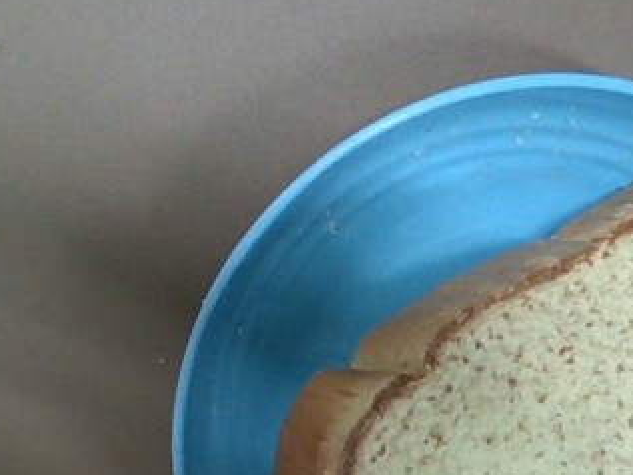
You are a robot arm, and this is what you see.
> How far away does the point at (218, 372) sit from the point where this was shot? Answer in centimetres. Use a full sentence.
The distance between the lens and the point at (218, 372) is 20.9 cm.
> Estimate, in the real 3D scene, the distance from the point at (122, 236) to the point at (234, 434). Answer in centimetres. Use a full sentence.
The distance from the point at (122, 236) to the point at (234, 434) is 6.3 cm.
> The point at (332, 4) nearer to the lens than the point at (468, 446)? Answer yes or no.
No.
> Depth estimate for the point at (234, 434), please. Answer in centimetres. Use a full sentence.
Measured from the camera, the point at (234, 434) is 21.6 cm away.
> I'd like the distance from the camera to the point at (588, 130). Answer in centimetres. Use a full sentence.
Looking through the camera, the point at (588, 130) is about 20.0 cm away.
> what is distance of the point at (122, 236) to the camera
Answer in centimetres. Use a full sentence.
The camera's distance to the point at (122, 236) comes out to 21.4 cm.
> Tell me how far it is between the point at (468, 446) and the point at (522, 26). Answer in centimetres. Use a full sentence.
The point at (468, 446) and the point at (522, 26) are 11.4 cm apart.
